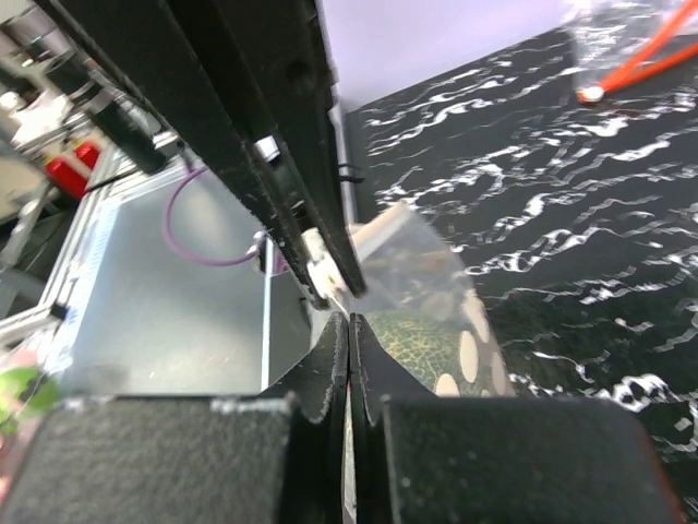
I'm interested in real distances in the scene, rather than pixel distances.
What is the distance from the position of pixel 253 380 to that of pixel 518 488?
48.8 cm

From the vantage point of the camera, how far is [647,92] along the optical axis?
20.03 inches

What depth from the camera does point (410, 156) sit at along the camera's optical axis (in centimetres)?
60.1

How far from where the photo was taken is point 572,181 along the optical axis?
47.8 centimetres

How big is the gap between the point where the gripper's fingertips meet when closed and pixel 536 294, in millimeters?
329

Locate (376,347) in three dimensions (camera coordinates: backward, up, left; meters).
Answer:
(-0.108, -0.020, -0.006)

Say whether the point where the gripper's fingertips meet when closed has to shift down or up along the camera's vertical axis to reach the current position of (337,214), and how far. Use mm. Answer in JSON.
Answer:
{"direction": "up", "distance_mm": 37}

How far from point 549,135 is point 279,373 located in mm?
434

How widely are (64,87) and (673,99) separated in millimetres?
900

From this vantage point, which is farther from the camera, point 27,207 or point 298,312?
point 27,207

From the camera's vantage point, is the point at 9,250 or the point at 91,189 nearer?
the point at 91,189

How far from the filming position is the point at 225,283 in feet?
1.95

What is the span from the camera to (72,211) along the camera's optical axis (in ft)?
8.32

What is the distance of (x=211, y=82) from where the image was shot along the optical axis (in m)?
0.11

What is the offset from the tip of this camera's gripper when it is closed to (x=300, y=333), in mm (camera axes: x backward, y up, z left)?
(-347, -58, 60)

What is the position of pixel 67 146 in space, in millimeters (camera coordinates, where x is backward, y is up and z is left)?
(-2360, 669, 1600)

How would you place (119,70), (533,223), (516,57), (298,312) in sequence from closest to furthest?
(119,70) < (533,223) < (298,312) < (516,57)

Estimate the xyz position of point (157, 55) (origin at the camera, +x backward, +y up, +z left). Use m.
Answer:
(-0.104, 0.052, 0.048)

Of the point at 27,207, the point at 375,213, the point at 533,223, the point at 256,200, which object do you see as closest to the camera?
the point at 256,200

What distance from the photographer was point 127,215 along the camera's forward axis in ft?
2.61

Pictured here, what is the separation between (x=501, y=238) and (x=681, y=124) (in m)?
0.23

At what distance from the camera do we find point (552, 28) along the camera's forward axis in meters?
0.64

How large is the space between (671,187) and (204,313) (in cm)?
56.3

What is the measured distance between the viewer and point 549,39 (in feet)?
2.06

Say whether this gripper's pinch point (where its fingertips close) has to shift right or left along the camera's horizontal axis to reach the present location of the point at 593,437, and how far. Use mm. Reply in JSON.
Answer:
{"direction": "right", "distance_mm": 20}

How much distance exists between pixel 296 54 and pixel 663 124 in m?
0.52

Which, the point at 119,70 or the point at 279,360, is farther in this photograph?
the point at 279,360
